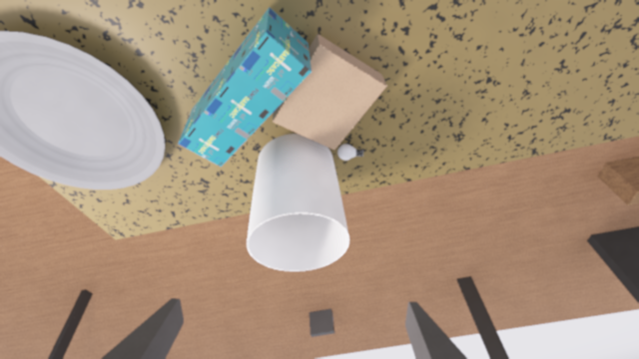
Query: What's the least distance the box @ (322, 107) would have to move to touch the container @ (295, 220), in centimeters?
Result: 1.3 cm
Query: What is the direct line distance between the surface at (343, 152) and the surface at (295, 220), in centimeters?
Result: 13.3 cm
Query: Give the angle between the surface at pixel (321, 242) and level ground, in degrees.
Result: 89°
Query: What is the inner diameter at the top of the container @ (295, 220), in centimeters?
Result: 12.4 cm
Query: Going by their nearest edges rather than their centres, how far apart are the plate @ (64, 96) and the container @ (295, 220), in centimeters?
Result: 12.7 cm
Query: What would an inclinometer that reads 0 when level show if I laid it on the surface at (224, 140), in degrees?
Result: 0°
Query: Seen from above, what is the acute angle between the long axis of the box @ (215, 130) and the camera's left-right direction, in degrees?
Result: 46°
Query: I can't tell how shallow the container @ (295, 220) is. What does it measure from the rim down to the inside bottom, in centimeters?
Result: 15.0 cm
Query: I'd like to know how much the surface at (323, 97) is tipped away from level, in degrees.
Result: 0°
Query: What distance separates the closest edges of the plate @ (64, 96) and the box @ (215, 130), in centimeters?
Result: 3.7 cm
